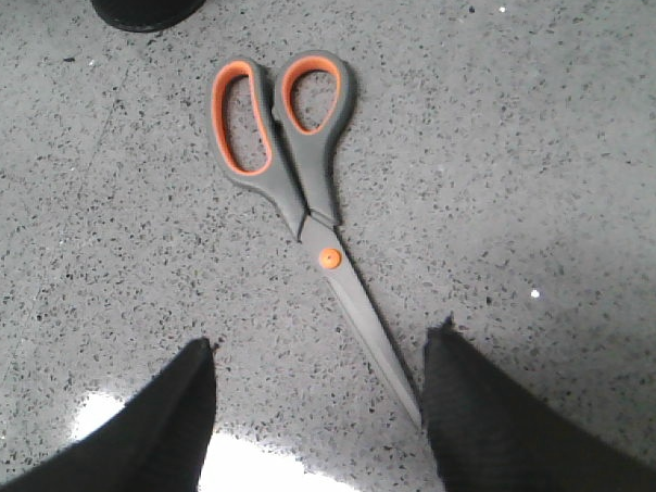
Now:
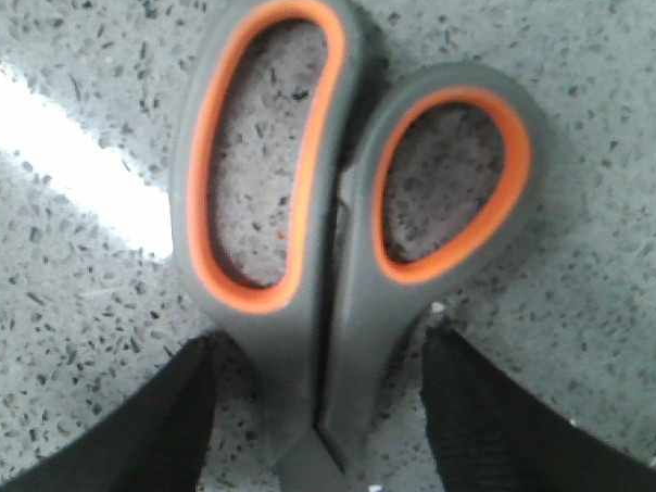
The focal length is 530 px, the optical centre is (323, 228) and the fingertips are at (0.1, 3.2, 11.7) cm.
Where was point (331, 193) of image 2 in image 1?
[271, 120]
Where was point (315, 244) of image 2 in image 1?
[273, 139]
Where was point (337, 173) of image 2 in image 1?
[270, 113]
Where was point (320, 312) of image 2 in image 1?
[288, 164]
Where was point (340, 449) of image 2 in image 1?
[325, 216]
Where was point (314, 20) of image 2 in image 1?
[240, 70]
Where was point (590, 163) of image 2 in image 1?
[376, 67]
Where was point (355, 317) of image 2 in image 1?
[299, 154]
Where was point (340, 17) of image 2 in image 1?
[247, 62]
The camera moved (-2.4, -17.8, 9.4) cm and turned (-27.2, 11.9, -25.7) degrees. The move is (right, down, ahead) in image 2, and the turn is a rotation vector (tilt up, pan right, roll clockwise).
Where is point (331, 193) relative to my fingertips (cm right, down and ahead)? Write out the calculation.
Match in image 1: (271, 120)
Lens distortion: small
With the camera's turn undone = (271, 120) rotated by (27.2, -11.9, 25.7) degrees = (266, -246)
Parallax in y = -246 - 193 = -439 px
Pixels from centre = -246 - 228 = -474 px
Depth = (focal length · move down - pixels from centre · move ahead) / parallax = (530 · (-17.8) - (-474) · 9.4) / (-439) = (-9434 - (-4455.6)) / (-439) = -4978.4 / (-439) = 11.3 cm
Right of the camera = (x - centre x) · depth / focal length = (331 - 323) · 11.3 / 530 = 0.2 cm
Down from the camera = (y - centre y) · depth / focal length = (193 - 228) · 11.3 / 530 = -0.7 cm
Offset = (right, down, depth) - fingertips = (0.2, -0.7, 11.3) - (0.1, 3.2, 11.7) = (0.1, -3.9, -0.4) cm
Would closing now pinch that exact spot? no
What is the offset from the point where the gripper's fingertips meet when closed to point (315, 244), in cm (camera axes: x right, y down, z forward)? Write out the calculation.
Match in image 1: (273, 139)
Lens distortion: small
With the camera's turn undone = (273, 139) rotated by (27.2, -11.9, 25.7) degrees = (258, -216)
Parallax in y = -216 - 244 = -460 px
Pixels from centre = -216 - 228 = -444 px
Depth = (focal length · move down - pixels from centre · move ahead) / parallax = (530 · (-17.8) - (-444) · 9.4) / (-460) = (-9434 - (-4173.6)) / (-460) = -5260.4 / (-460) = 11.4 cm
Right of the camera = (x - centre x) · depth / focal length = (315 - 323) · 11.4 / 530 = -0.2 cm
Down from the camera = (y - centre y) · depth / focal length = (244 - 228) · 11.4 / 530 = 0.3 cm
Offset = (right, down, depth) - fingertips = (-0.2, 0.3, 11.4) - (0.1, 3.2, 11.7) = (-0.3, -2.9, -0.3) cm
Would closing now pinch that exact spot? no
